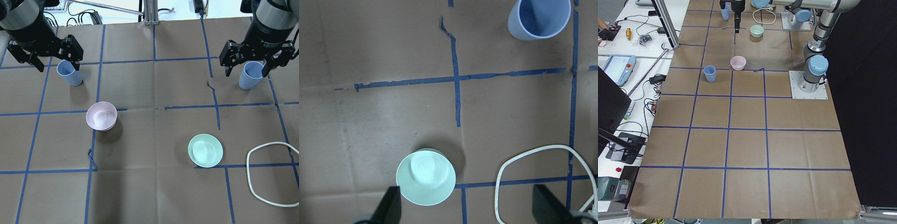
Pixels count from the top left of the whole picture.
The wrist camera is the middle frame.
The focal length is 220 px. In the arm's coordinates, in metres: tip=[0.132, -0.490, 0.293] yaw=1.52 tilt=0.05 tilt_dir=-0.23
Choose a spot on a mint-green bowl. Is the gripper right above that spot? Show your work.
Mint-green bowl: pixel (426, 176)
Spot straight below the gripper: (456, 120)
Gap right in the image ≈ -0.069 m
Gap up in the image ≈ -0.127 m
Image right, in the arm's axes = (cos(yaw), sin(yaw)) = (cos(1.52), sin(1.52)) = (0.051, 0.999)
Image up, in the arm's axes = (-sin(yaw), cos(yaw)) = (-0.999, 0.051)
Move = gap right × image right + gap up × image up = -0.069 × (0.051, 0.999) + (-0.127) × (-0.999, 0.051) = (0.123, -0.075) m
Target = tip + move = (0.132, -0.490) + (0.123, -0.075) = (0.255, -0.565) m
Length of the move = √(0.123² + (-0.075)²) = 0.144 m
Lined up (within 0.02 m)? 0.144 ≥ 0.02, so no
